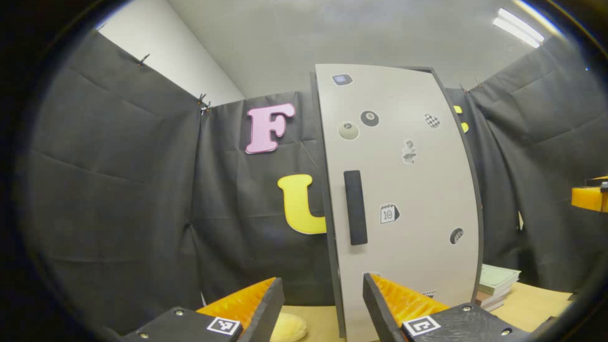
Between the spot at pixel (244,83) and the spot at pixel (319,311), what's closest to the camera?
Options: the spot at pixel (244,83) | the spot at pixel (319,311)
the spot at pixel (319,311)
Between the spot at pixel (276,90) and the spot at pixel (259,192), what's closest to the camera?
Options: the spot at pixel (259,192) | the spot at pixel (276,90)
the spot at pixel (259,192)
What's the camera's distance to the spot at pixel (235,163)?
Options: 5 inches | 9 inches | 42 inches | 20 inches
42 inches
